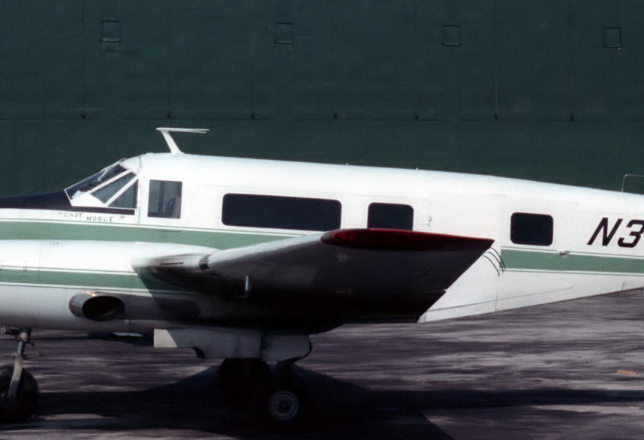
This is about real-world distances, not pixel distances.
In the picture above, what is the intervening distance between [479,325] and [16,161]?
16882 millimetres

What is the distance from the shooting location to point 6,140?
37.0m

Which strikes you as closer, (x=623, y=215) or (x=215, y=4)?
(x=623, y=215)

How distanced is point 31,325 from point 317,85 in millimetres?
24702

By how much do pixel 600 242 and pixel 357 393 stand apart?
3735mm

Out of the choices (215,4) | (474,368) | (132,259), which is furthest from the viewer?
(215,4)

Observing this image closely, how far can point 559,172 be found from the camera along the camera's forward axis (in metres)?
38.3

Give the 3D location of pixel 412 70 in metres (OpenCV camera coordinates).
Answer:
(2.72, -4.47, 37.92)

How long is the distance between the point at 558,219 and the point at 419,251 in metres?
4.05

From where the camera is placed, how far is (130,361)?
65.1 ft

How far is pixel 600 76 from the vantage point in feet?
126

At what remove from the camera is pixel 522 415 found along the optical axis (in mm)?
14821

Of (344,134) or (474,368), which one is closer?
(474,368)

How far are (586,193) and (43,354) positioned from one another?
965cm

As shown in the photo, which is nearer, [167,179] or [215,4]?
[167,179]

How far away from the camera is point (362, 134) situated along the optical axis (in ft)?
124

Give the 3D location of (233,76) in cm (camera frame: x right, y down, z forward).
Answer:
(-259, -421, 3746)

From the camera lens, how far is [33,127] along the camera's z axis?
37041mm

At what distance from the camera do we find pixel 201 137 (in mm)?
37910

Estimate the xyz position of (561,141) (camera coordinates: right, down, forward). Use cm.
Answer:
(728, -240, 3821)

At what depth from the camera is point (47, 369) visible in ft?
62.0

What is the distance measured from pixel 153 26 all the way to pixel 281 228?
23.6 m

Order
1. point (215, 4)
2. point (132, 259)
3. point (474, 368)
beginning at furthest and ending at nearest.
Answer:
point (215, 4), point (474, 368), point (132, 259)
